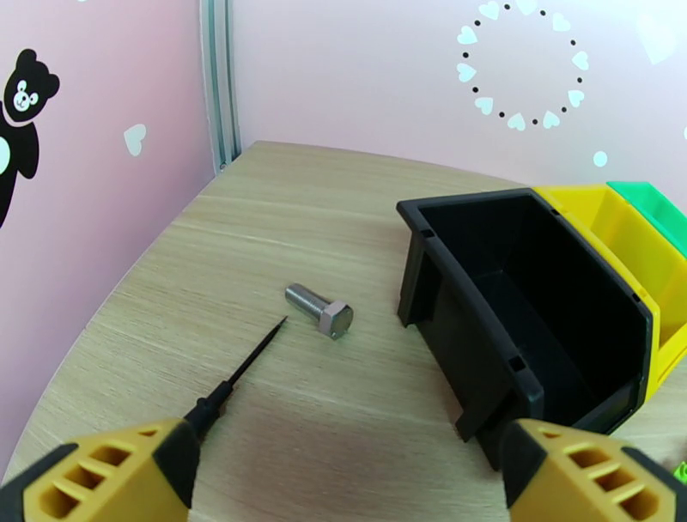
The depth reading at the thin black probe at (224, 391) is 194 millimeters.
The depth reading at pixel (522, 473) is 77 millimeters.
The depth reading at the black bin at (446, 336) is 201 millimeters.
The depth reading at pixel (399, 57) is 362 millimeters.
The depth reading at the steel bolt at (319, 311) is 236 millimeters.
